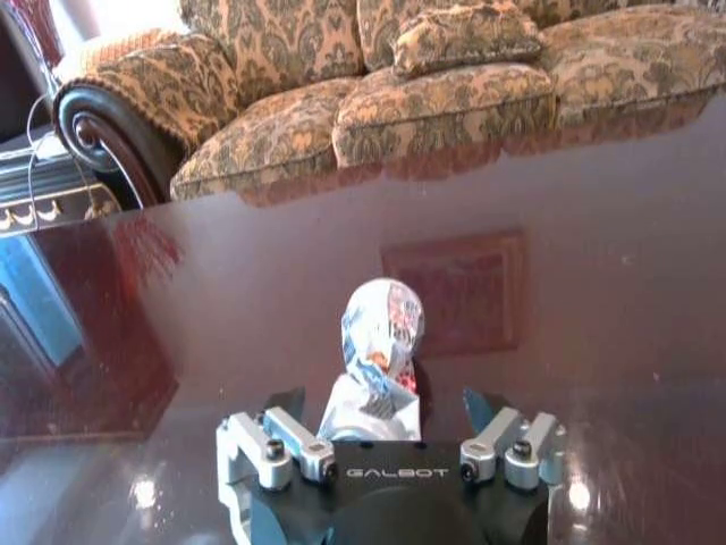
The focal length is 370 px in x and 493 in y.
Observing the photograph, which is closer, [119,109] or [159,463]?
[159,463]

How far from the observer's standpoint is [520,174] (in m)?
0.504

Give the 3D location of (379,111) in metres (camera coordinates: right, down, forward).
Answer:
(0.035, -0.323, 0.960)

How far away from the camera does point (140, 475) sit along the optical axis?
28.8 cm

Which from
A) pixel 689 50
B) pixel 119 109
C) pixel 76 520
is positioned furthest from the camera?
pixel 119 109

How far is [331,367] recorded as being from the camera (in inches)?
12.77

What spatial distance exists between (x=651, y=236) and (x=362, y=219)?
32.0 cm

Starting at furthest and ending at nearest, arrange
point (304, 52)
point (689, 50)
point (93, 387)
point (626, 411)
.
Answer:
point (304, 52) > point (689, 50) > point (93, 387) > point (626, 411)

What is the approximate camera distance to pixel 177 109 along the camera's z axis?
1.199 m

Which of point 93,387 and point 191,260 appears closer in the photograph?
point 93,387

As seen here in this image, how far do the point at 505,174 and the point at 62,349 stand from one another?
58.7 centimetres

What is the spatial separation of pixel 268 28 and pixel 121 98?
0.606m

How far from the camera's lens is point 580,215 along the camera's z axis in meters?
0.405

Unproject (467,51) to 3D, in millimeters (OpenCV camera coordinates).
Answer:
(284, -471, 1022)

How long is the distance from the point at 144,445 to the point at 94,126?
1099 mm

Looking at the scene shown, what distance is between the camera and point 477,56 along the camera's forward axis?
40.28 inches

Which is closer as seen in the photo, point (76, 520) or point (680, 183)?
point (76, 520)

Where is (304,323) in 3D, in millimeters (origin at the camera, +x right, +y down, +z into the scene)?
(-63, 35, 378)

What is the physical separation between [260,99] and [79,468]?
139.9 centimetres

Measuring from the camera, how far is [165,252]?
563 millimetres

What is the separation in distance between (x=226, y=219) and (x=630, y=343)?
0.549 meters

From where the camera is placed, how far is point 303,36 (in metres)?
1.443

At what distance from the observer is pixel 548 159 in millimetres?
516
